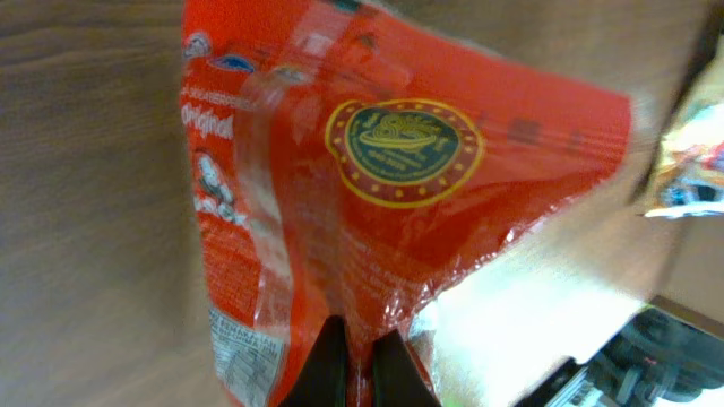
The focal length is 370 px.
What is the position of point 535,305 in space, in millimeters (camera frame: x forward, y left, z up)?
(383, -181, -106)

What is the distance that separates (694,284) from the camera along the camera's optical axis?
703 mm

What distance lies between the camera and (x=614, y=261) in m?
0.485

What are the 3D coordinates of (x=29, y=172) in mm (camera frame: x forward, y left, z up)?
(114, 104, 10)

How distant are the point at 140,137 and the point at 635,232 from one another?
576mm

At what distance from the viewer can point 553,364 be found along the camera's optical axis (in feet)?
1.629

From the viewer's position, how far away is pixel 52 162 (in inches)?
4.57

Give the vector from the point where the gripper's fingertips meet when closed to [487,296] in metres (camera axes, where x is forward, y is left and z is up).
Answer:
(0.218, -0.107, -0.045)

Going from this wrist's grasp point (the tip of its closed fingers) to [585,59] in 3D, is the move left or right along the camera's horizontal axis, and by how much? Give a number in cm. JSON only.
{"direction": "right", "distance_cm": 16.6}

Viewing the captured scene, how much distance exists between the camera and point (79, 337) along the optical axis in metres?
0.139

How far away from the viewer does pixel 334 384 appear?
65 millimetres

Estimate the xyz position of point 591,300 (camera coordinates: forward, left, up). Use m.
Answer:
(0.487, -0.305, -0.128)

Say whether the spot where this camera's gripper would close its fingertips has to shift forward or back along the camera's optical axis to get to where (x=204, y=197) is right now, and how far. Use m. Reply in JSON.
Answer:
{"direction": "forward", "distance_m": 0.044}

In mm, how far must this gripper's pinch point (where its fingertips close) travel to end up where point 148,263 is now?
98

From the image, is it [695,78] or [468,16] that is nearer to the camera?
[468,16]

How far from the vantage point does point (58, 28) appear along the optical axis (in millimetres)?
106

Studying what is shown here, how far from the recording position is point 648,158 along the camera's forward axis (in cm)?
41.9

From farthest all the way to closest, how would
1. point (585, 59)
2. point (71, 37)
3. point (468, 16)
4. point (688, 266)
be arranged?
point (688, 266) > point (585, 59) > point (468, 16) > point (71, 37)

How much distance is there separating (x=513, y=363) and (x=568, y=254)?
5.36 inches

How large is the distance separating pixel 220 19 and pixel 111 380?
15.1 centimetres

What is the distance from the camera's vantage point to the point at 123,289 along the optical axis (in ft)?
0.467

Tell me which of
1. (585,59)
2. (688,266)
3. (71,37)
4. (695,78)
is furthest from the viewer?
(688,266)

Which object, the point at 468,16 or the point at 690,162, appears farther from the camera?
the point at 690,162

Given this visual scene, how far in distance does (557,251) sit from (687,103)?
0.700 feet

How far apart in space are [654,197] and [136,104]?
21.17 inches

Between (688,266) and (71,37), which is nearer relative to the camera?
(71,37)
